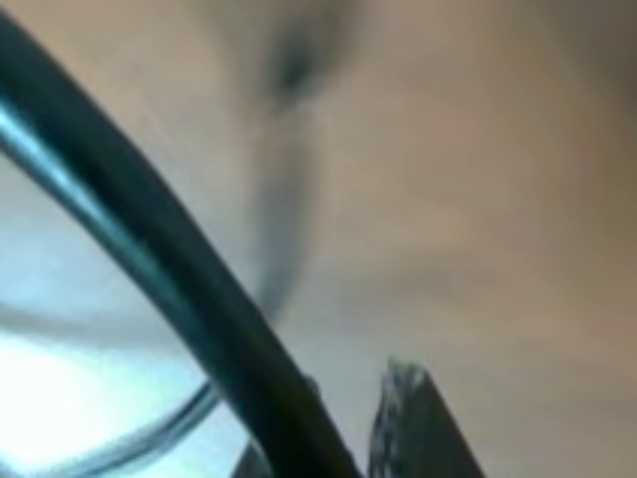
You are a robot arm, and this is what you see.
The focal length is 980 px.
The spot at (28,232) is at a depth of 23.3cm.
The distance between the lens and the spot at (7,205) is 23.3cm.
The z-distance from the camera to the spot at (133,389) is 23.4cm.
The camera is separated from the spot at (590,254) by 22.8cm.
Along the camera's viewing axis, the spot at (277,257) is 23.1cm out.
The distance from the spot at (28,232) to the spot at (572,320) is 12.9cm.
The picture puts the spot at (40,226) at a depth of 23.3cm.
